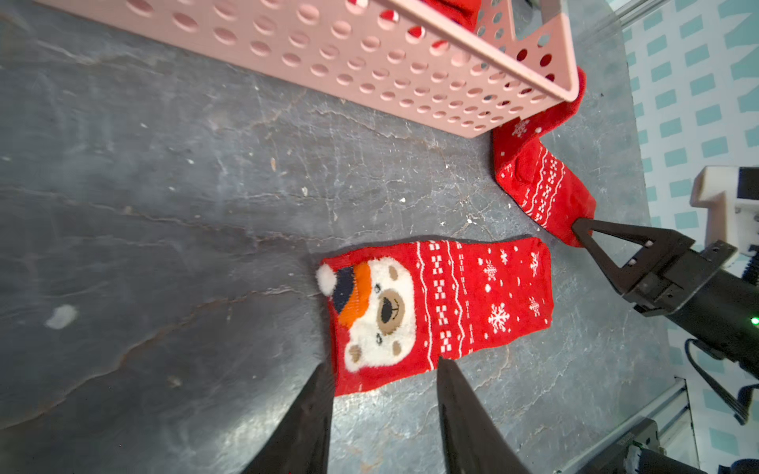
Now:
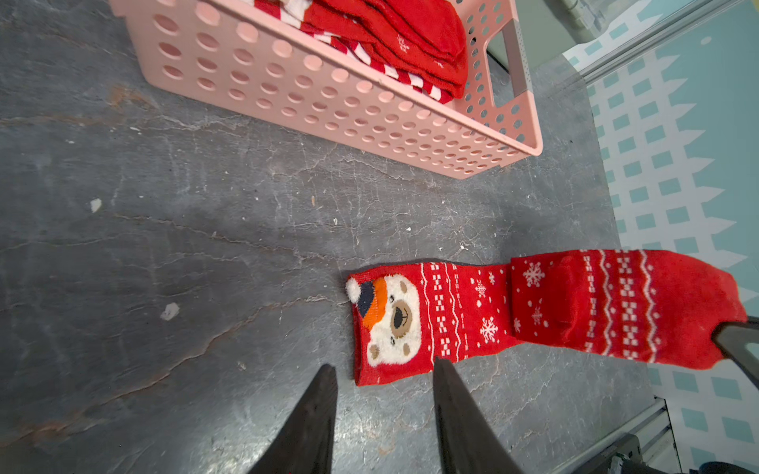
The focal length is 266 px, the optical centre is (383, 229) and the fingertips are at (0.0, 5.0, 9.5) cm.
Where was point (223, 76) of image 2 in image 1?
out of view
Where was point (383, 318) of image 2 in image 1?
[366, 312]
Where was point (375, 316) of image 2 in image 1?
[356, 311]
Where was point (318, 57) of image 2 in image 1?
out of view
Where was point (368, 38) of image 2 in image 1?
out of view
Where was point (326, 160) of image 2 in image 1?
[292, 111]
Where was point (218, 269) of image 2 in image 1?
[135, 257]
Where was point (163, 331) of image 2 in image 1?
[53, 345]
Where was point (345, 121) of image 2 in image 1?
[307, 50]
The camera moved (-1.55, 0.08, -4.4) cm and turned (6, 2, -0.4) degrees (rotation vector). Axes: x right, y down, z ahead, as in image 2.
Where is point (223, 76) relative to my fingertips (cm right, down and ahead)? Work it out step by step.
Match in image 1: out of view, so can't triangulate
Estimated depth ≈ 14.2 cm
Right of the camera ≈ -8.5 cm
Down from the camera ≈ -7.7 cm
From the fingertips = (right, down, depth) − fingertips = (-8.5, -7.7, 14.2) − (0.0, 5.0, 9.5) = (-8.5, -12.7, 4.7) cm
Between the fingers? no
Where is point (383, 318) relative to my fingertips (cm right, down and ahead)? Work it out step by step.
Match in image 1: (366, 312)
Lens distortion: small
With the camera's turn undone = (366, 312) rotated by (-6, -2, 0.4) degrees = (355, 344)
Parallax in x = 355 − 383 = -28 px
Pixels from centre = 355 − 383 = -28 px
Depth = (focal length × move right − pixels from centre × move ahead) ÷ parallax = (266 × (-1.55) − (-28) × (-4.4)) ÷ (-28) = (-412.3 − 123.2) ÷ (-28) = -535.5 ÷ (-28) = 19.1 cm
Right of the camera ≈ 0.0 cm
Down from the camera ≈ 6.0 cm
From the fingertips = (right, down, depth) − fingertips = (0.0, 6.0, 19.1) − (0.0, 5.0, 9.5) = (0.0, 1.0, 9.6) cm
Between the fingers? no
